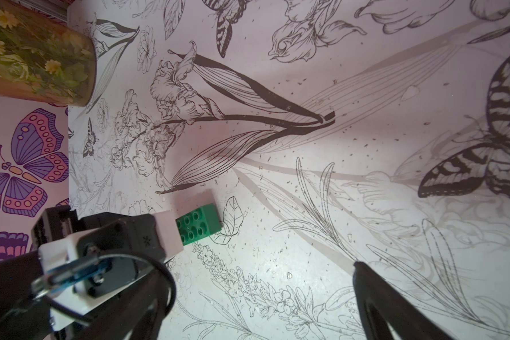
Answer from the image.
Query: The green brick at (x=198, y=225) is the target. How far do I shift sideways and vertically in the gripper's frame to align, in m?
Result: Left: 0.073 m, down: 0.066 m
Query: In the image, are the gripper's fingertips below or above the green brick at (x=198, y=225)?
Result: Below
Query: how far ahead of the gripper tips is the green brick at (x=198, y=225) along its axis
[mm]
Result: Approximately 103 mm
